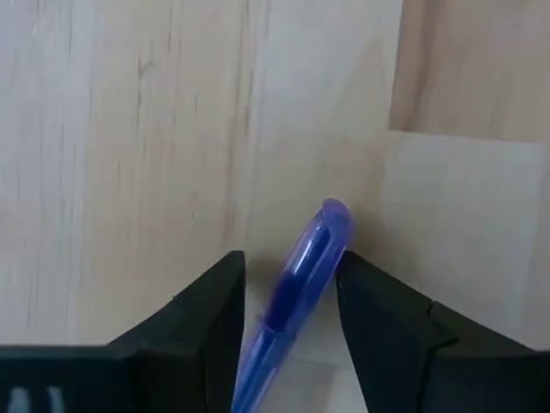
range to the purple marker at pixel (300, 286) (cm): 10
